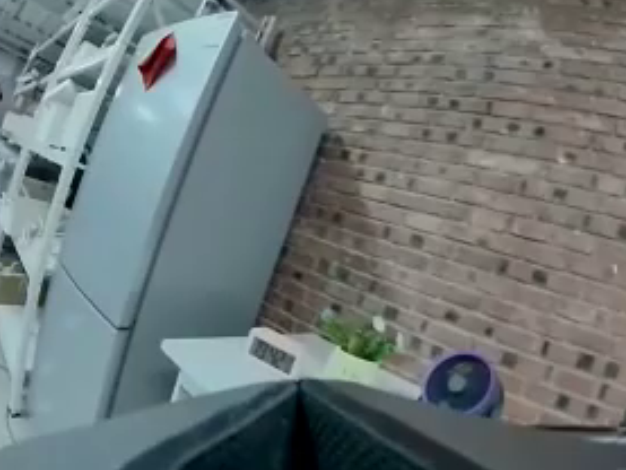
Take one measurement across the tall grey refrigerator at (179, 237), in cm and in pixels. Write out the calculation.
Real span ≈ 67.7 cm
Edges: (77, 199), (271, 272)
Span in pixels = √((271 − 77)² + (272 − 199)²) = 207 px
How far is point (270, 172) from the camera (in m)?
1.04
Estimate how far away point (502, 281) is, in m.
0.85
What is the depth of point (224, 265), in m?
0.99
